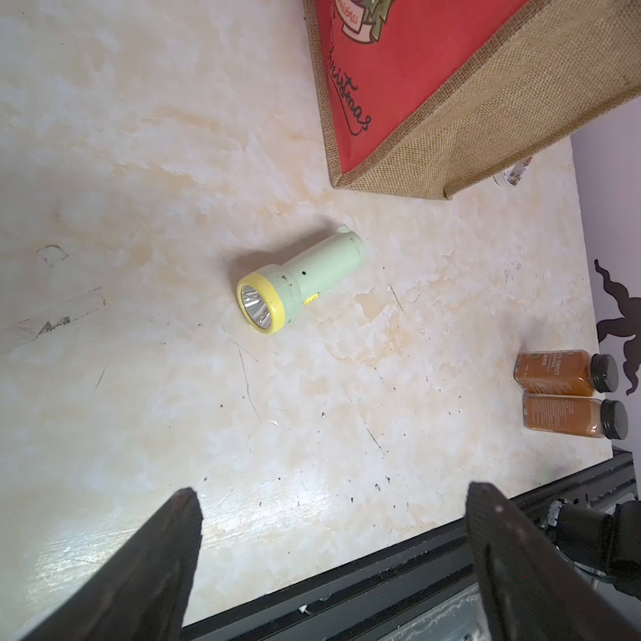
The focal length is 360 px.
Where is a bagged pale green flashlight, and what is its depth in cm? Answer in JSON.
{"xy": [278, 288], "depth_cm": 25.6}
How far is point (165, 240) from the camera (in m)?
0.26
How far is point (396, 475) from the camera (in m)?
0.35
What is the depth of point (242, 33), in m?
0.32
